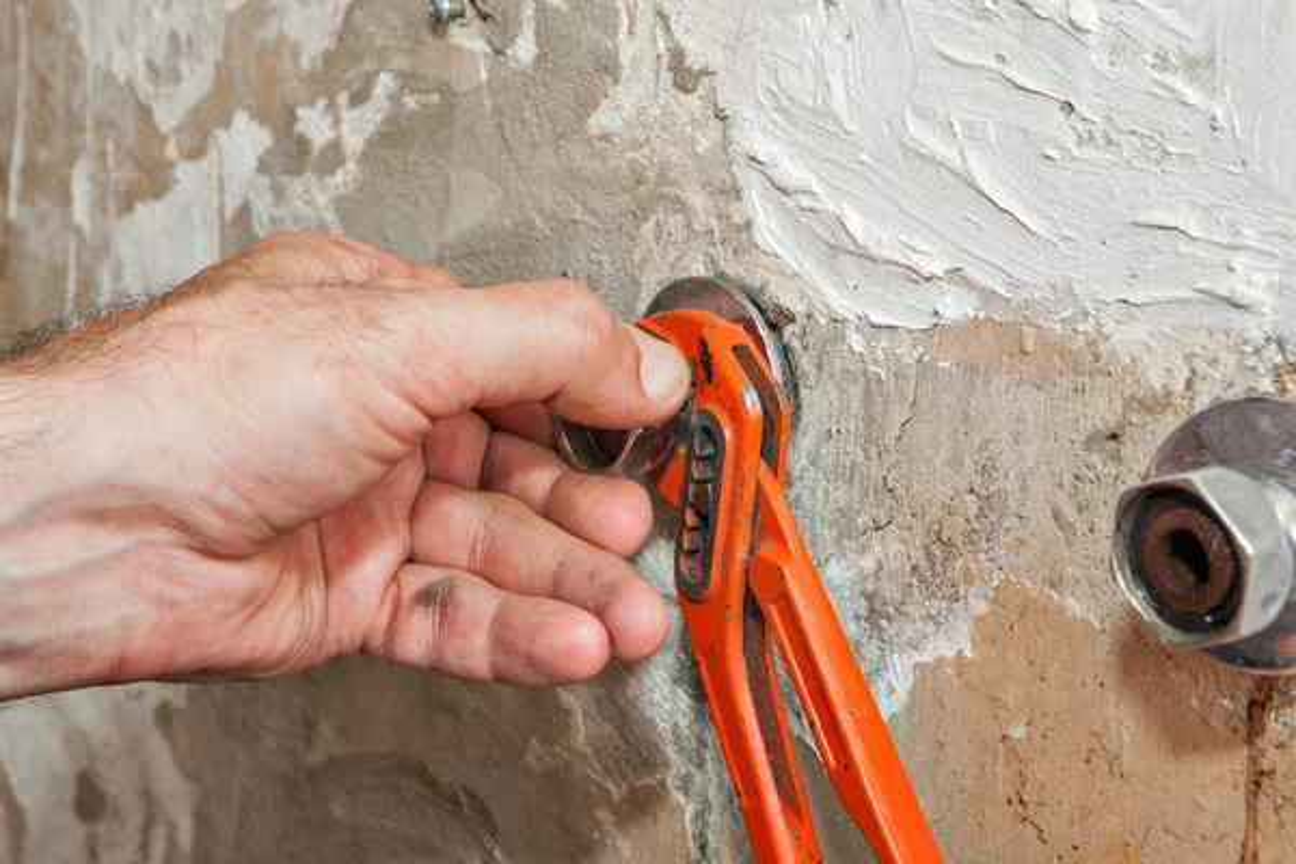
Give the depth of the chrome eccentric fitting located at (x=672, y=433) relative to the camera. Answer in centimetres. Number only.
35.2
